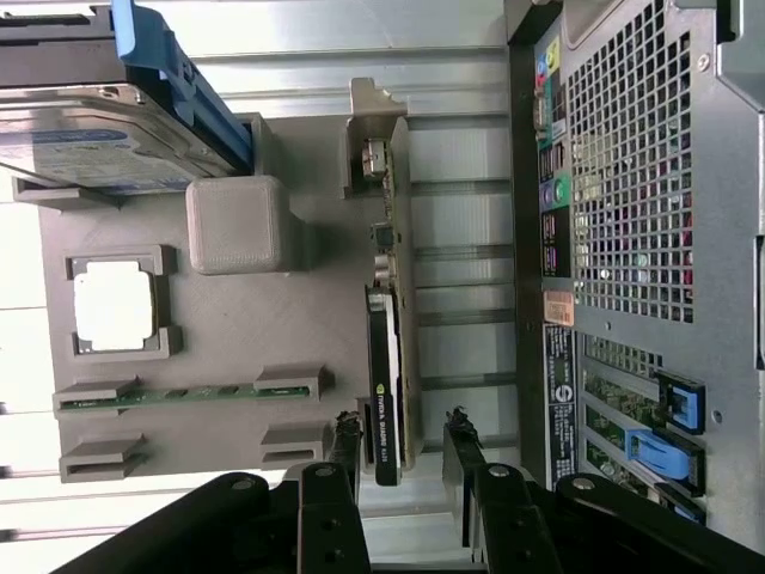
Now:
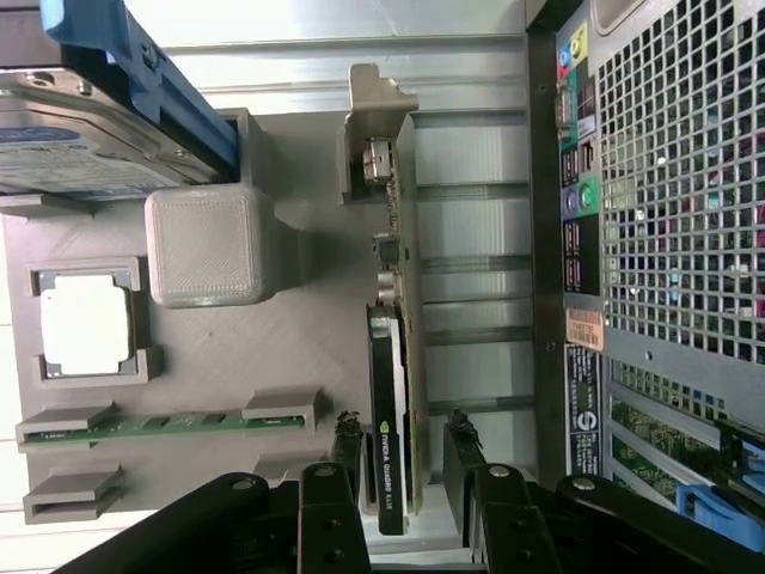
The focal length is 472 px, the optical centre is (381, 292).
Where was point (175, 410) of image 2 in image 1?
[192, 385]
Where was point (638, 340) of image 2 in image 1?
[601, 313]
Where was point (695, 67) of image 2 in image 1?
[638, 79]
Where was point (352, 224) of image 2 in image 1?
[352, 216]
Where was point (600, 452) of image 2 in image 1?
[576, 422]
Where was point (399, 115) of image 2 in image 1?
[393, 119]
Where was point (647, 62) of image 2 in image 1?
[604, 73]
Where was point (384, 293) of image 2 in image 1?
[380, 273]
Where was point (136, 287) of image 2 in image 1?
[159, 272]
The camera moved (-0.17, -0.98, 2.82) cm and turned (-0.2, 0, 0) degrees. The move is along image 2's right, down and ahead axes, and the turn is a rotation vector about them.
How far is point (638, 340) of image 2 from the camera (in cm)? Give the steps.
Same point in image 1: (601, 313)
Lens distortion: small
Corrected for the turn = (601, 313) rotated by (0.2, 0, 0) degrees = (601, 311)
Shift in x = 601 - 638 = -37 px
Pixels from centre = 601 - 381 = 220 px
Depth = (focal length · move right - pixels from centre · move ahead) / shift = (472 · (-0.17) - 220 · 2.82) / (-37) = (-80.24 - 620.4) / (-37) = -700.64 / (-37) = 18.9 cm
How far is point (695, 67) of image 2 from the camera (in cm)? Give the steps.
Same point in image 1: (638, 79)
Lens distortion: small
Corrected for the turn = (638, 79) rotated by (0.2, 0, 0) degrees = (638, 77)
Shift in x = 638 - 695 = -57 px
Pixels from centre = 638 - 381 = 257 px
Depth = (focal length · move right - pixels from centre · move ahead) / shift = (472 · (-0.17) - 257 · 2.82) / (-57) = (-80.24 - 724.74) / (-57) = -804.98 / (-57) = 14.1 cm
